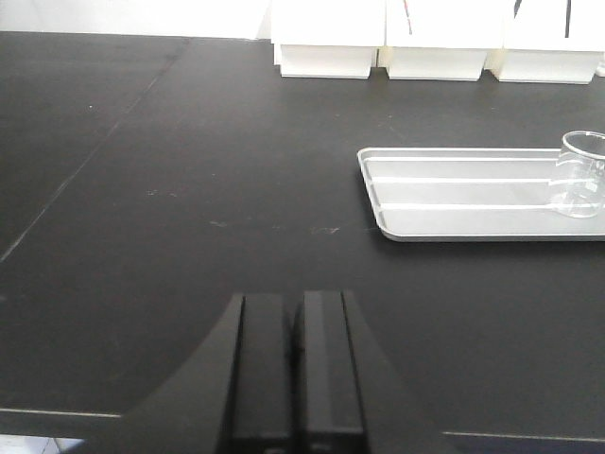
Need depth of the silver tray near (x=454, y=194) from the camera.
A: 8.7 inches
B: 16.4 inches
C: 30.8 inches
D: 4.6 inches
B: 16.4 inches
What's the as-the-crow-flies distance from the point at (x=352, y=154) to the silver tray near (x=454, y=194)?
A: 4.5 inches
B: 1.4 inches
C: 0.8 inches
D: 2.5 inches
A: 4.5 inches
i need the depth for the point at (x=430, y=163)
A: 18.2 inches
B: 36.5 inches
A: 18.2 inches
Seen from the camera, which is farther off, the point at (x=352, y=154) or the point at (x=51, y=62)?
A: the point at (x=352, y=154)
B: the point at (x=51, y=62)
B: the point at (x=51, y=62)
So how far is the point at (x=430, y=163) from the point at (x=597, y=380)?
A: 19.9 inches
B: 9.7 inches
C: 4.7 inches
B: 9.7 inches
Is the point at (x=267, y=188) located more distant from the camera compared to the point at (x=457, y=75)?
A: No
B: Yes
A: No
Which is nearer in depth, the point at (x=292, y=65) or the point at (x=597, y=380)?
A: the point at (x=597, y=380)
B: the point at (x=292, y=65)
A: the point at (x=597, y=380)
